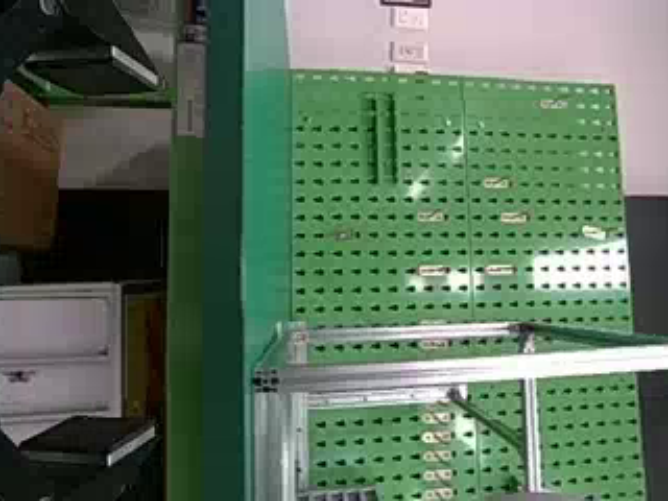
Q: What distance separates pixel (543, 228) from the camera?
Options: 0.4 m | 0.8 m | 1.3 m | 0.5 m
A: 1.3 m
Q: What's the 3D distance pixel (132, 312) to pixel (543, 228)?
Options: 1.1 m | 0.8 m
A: 1.1 m
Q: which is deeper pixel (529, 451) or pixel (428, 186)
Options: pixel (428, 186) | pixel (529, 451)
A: pixel (428, 186)
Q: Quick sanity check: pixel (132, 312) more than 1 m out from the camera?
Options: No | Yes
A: No
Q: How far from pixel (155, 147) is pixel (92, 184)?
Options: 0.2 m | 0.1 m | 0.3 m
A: 0.2 m
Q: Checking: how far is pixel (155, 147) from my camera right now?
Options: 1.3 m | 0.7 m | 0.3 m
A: 1.3 m
